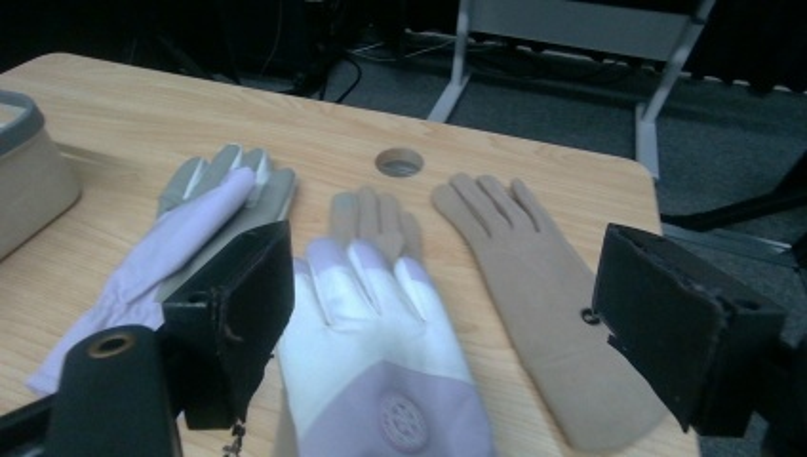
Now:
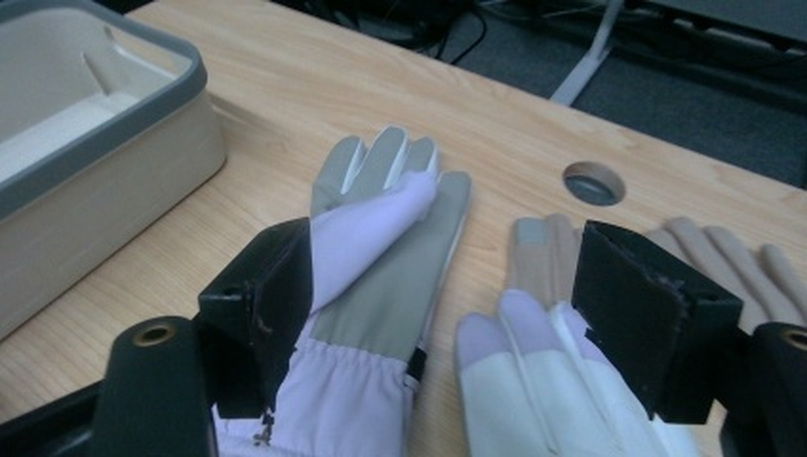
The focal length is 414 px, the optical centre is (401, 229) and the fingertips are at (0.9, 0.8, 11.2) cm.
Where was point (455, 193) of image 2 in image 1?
[281, 183]
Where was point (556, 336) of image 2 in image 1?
[346, 259]
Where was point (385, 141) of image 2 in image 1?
[223, 156]
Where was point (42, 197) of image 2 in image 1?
out of view
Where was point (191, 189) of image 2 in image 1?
[46, 221]
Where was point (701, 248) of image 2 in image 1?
[470, 190]
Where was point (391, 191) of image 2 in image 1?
[217, 187]
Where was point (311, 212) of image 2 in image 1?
[156, 217]
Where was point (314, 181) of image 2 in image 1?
[161, 195]
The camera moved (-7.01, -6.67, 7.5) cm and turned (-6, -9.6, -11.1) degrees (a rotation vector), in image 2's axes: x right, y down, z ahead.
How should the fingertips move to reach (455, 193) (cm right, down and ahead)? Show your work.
Match in image 1: (281, 183)
Lens distortion: small
Corrected for the turn = (281, 183) rotated by (6, 9.6, 11.1) degrees = (366, 125)
Shift in x = 366 - 455 = -89 px
Pixels from centre = 366 - 401 = -35 px
Depth = (focal length * move right - pixels from centre * move ahead) / shift = (414 * (-7.01) - (-35) * 7.5) / (-89) = (-2902.14 - (-262.5)) / (-89) = -2639.64 / (-89) = 29.7 cm
Right of the camera = (x - centre x) * depth / focal length = (455 - 401) * 29.7 / 414 = 3.9 cm
Down from the camera = (y - centre y) * depth / focal length = (193 - 229) * 29.7 / 414 = -2.6 cm
Offset = (right, down, depth) - fingertips = (3.9, -2.6, 29.7) - (0.9, 0.8, 11.2) = (3.0, -3.4, 18.5) cm
Is that point where the fingertips would close? no
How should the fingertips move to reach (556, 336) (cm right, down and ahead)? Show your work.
Match in image 1: (346, 259)
Lens distortion: small
Corrected for the turn = (346, 259) rotated by (6, 9.6, 11.1) degrees = (415, 211)
Shift in x = 415 - 556 = -141 px
Pixels from centre = 415 - 401 = 14 px
Depth = (focal length * move right - pixels from centre * move ahead) / shift = (414 * (-7.01) - 14 * 7.5) / (-141) = (-2902.14 - 105) / (-141) = -3007.14 / (-141) = 21.3 cm
Right of the camera = (x - centre x) * depth / focal length = (556 - 401) * 21.3 / 414 = 8.0 cm
Down from the camera = (y - centre y) * depth / focal length = (336 - 229) * 21.3 / 414 = 5.5 cm
Offset = (right, down, depth) - fingertips = (8.0, 5.5, 21.3) - (0.9, 0.8, 11.2) = (7.1, 4.7, 10.1) cm
Is that point where the fingertips would close? no
